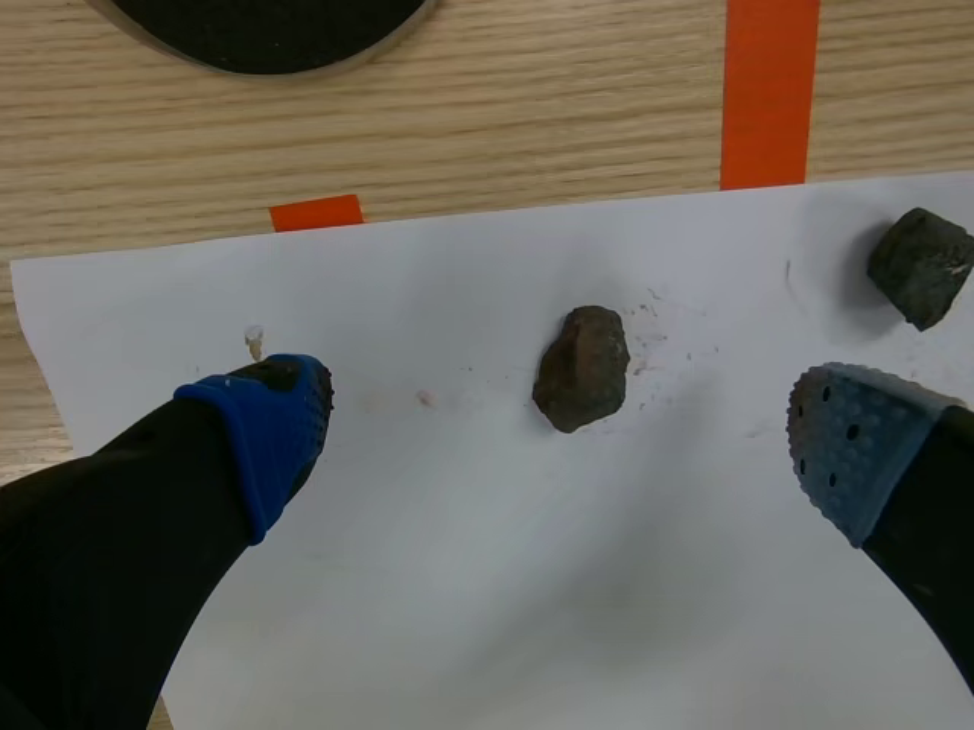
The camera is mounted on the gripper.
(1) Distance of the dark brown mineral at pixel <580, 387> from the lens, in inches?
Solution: 5.2 inches or so.
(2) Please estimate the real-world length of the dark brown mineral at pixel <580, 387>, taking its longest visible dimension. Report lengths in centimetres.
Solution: around 3.1 centimetres
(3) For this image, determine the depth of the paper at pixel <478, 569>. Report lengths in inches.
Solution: Close to 6.7 inches.
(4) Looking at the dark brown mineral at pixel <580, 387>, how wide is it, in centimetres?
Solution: 2.1 centimetres, roughly.
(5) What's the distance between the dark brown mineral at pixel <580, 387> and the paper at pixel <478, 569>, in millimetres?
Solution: That's roughly 68 millimetres.
